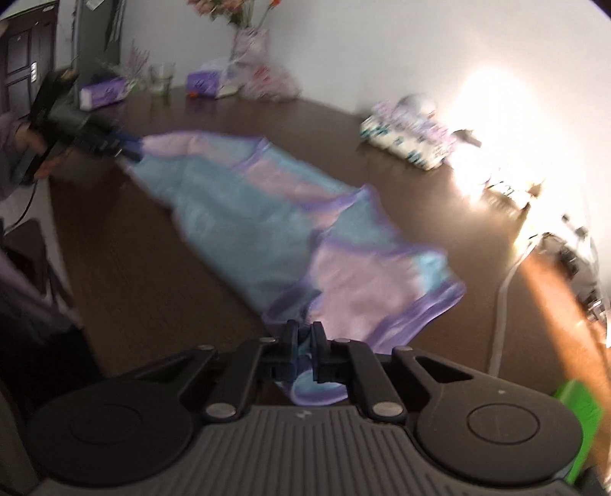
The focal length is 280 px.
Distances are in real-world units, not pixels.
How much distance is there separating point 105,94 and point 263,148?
0.686 m

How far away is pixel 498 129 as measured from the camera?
0.535 metres

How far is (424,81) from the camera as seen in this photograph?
0.608 metres

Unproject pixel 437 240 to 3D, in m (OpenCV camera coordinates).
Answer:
(0.161, -0.024, 0.325)

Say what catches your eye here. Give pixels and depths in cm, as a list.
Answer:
- garment (236, 213): 28.4 cm

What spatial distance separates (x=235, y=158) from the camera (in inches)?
15.31

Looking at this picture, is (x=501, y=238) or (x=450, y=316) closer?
(x=450, y=316)

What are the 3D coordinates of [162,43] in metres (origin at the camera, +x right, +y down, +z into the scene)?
(-0.968, -1.458, 1.320)

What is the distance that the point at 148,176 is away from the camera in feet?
1.056

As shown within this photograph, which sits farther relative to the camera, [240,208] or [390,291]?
[240,208]

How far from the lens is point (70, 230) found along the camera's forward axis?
0.233 metres

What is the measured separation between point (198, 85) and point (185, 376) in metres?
0.901

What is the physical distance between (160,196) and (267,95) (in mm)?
616

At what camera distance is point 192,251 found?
0.240m

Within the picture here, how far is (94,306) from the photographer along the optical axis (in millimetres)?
179

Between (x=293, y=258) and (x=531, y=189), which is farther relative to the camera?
(x=531, y=189)

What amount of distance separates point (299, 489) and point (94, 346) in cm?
19.4

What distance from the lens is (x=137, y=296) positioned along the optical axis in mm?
195
